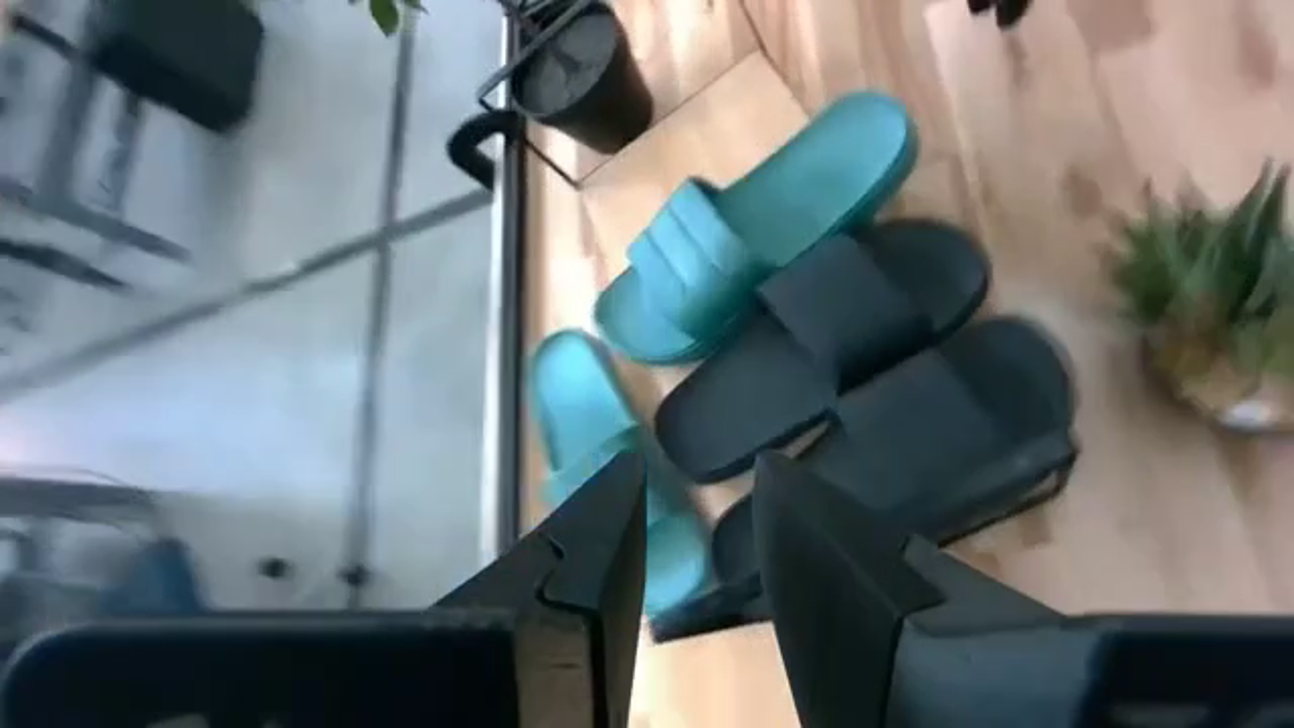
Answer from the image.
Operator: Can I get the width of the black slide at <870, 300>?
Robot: 0.087 metres
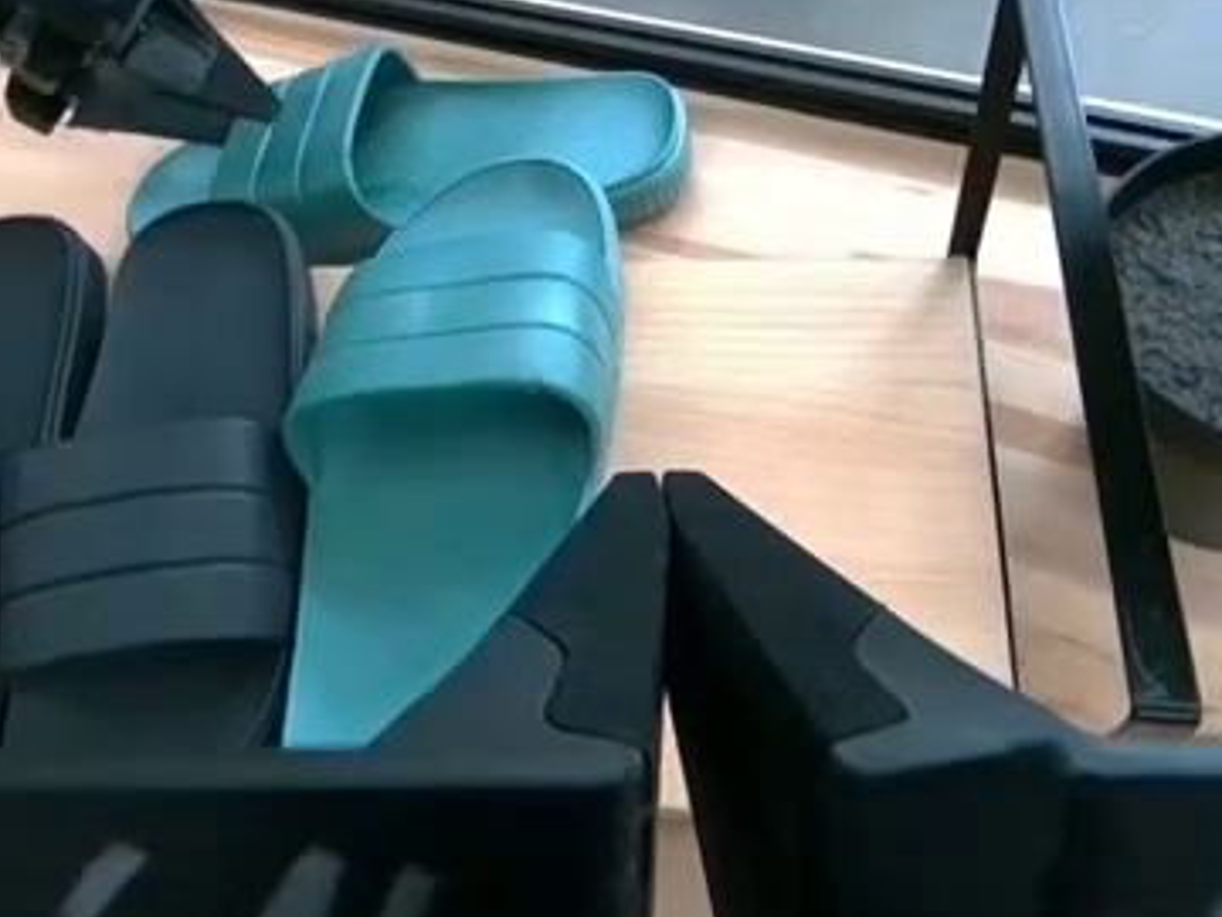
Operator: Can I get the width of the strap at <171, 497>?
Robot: 0.043 metres
